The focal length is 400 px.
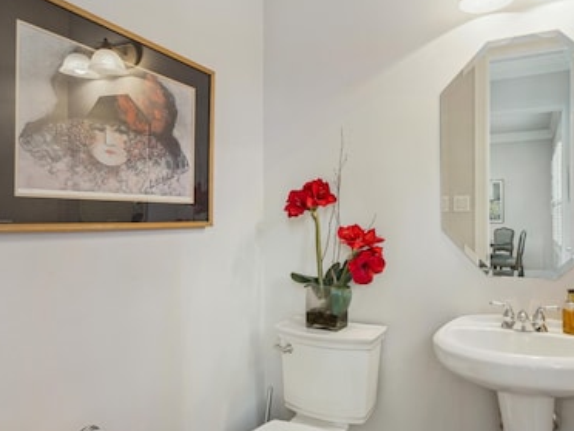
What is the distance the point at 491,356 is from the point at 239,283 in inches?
43.3

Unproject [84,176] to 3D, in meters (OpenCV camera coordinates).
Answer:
(-0.56, -0.10, 1.26)

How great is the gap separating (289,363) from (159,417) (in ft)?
1.64

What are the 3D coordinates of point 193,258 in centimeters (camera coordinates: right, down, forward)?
(-34, 17, 163)

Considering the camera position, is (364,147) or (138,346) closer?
(138,346)

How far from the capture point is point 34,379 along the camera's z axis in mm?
1153

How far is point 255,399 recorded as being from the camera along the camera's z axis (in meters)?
1.90

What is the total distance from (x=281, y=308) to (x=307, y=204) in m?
0.57

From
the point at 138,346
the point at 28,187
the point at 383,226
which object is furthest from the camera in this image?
the point at 383,226

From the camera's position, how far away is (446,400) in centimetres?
153

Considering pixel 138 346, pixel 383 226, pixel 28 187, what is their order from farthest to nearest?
pixel 383 226, pixel 138 346, pixel 28 187

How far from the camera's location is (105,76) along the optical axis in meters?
1.31

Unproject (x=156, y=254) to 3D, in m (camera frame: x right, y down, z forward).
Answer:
(-0.43, 0.14, 1.49)

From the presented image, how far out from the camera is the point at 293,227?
1907 millimetres

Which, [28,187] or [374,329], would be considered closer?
[28,187]

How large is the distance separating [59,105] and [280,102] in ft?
3.27

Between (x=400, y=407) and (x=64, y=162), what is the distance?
1.50 metres

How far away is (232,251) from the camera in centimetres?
181

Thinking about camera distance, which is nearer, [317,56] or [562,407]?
[562,407]

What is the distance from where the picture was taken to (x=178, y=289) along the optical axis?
156cm

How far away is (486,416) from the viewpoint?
1445mm

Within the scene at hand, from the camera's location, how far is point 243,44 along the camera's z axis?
191 centimetres

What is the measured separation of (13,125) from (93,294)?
49 cm
